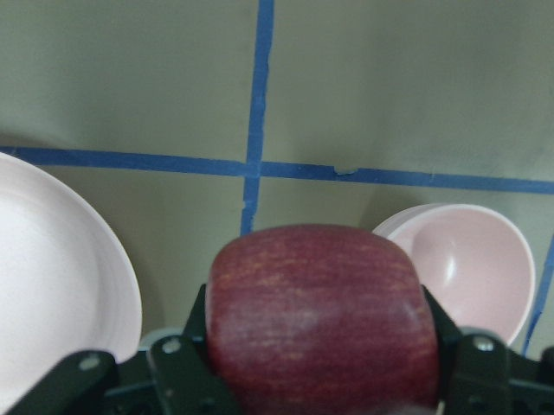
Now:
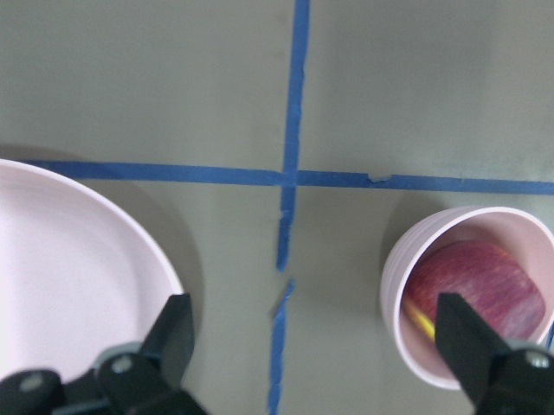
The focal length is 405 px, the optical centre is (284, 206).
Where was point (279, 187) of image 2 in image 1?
[242, 177]
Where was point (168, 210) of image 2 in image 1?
[132, 197]
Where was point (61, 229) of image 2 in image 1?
[26, 212]
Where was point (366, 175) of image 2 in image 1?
[332, 167]
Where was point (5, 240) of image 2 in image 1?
out of view
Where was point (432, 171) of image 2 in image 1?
[401, 166]
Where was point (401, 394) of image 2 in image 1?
hidden
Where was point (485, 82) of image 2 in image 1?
[457, 76]
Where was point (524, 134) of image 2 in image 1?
[499, 130]
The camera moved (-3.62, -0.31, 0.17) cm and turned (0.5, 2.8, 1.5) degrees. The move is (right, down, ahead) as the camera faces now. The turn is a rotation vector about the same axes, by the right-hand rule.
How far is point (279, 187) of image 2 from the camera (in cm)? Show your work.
Match in image 1: (242, 177)
Lens distortion: small
Corrected for the turn = (242, 177) rotated by (-0.5, -2.8, -1.5) degrees = (221, 182)
Shift in x = 221 - 279 = -58 px
Pixels from centre = 221 - 284 = -63 px
Depth = (focal length * move right - pixels from centre * move ahead) / shift = (405 * (-3.62) - (-63) * 0.17) / (-58) = (-1466.1 - (-10.71)) / (-58) = -1455.39 / (-58) = 25.1 cm
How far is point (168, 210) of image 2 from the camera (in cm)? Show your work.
Match in image 1: (132, 197)
Lens distortion: small
Corrected for the turn = (132, 197) rotated by (-0.5, -2.8, -1.5) degrees = (109, 205)
Shift in x = 109 - 168 = -59 px
Pixels from centre = 109 - 284 = -175 px
Depth = (focal length * move right - pixels from centre * move ahead) / shift = (405 * (-3.62) - (-175) * 0.17) / (-59) = (-1466.1 - (-29.75)) / (-59) = -1436.35 / (-59) = 24.3 cm
